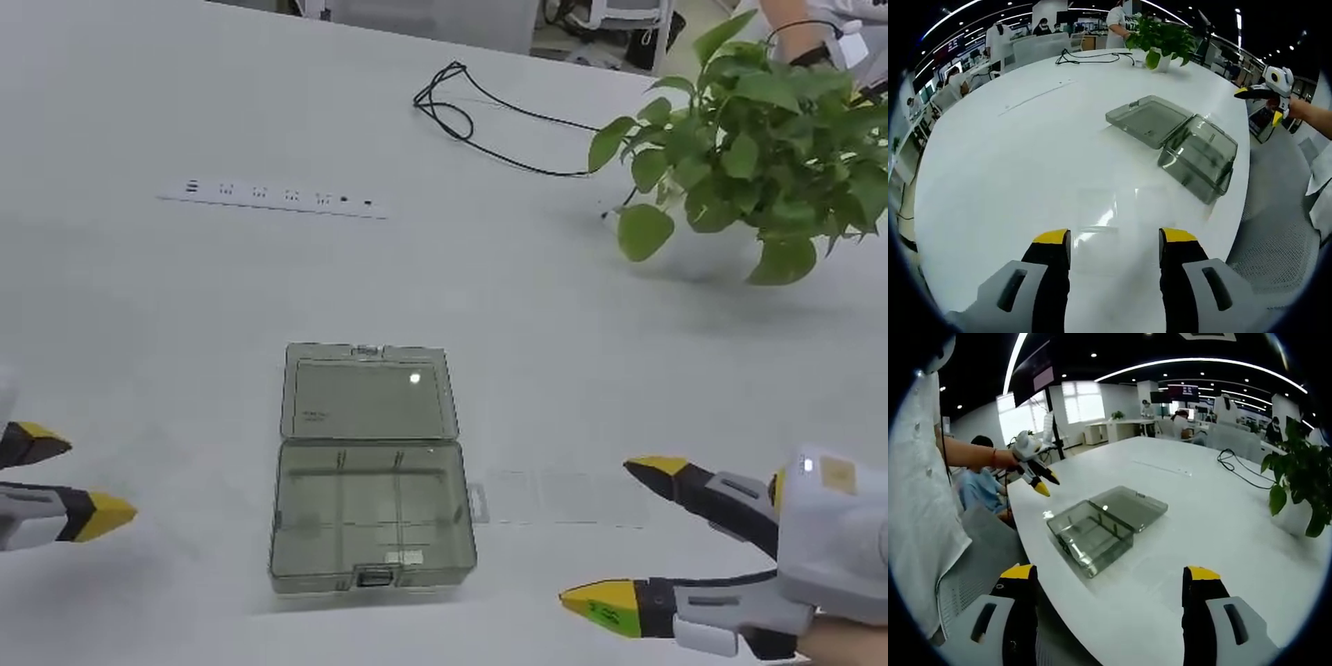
[request] Please tell me the depth of the box at (x=1097, y=527) as seen from the camera. [mm]
[reply] 341 mm
[request] Please tell me the depth of the surface at (x=1070, y=391) as seen from the camera. [mm]
[reply] 4091 mm
[request] Please tell me the depth of the surface at (x=1114, y=597) as seen from the camera. [mm]
[reply] 198 mm
[request] Please tell me the depth of the surface at (x=1139, y=558) as seen from the camera. [mm]
[reply] 258 mm
[request] Please tell me the depth of the surface at (x=1093, y=460) as seen from the camera. [mm]
[reply] 783 mm
